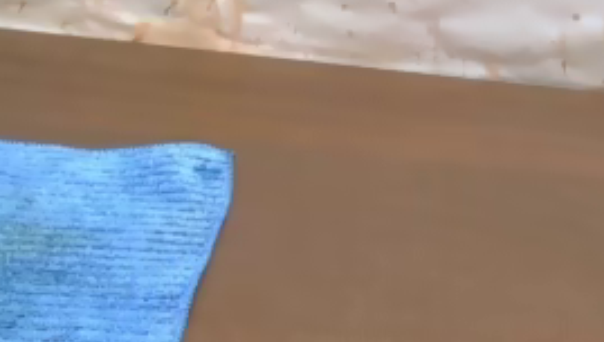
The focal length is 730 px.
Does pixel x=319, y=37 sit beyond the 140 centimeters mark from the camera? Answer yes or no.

No.

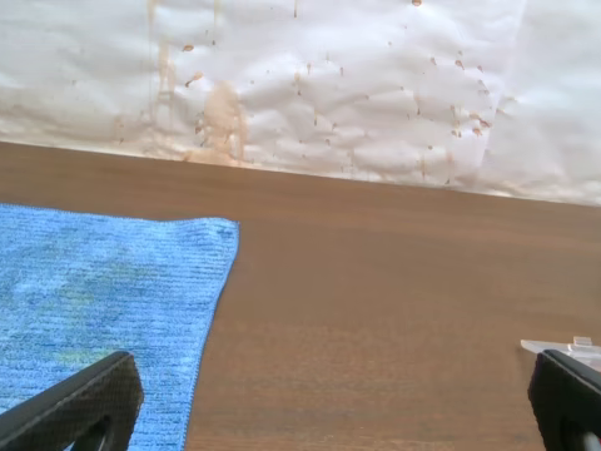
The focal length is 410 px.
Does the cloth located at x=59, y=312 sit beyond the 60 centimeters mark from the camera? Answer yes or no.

No.

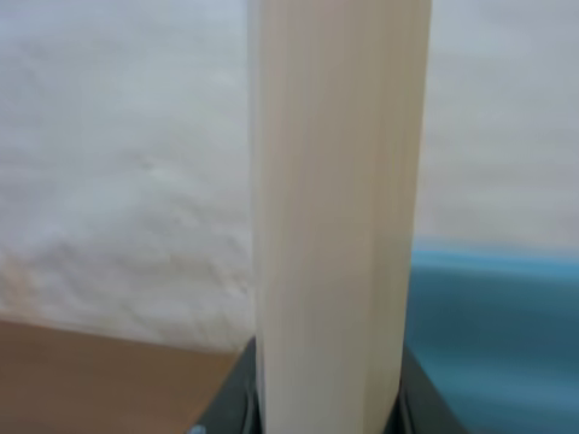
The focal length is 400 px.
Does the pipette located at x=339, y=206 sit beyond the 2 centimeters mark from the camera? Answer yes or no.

Yes.

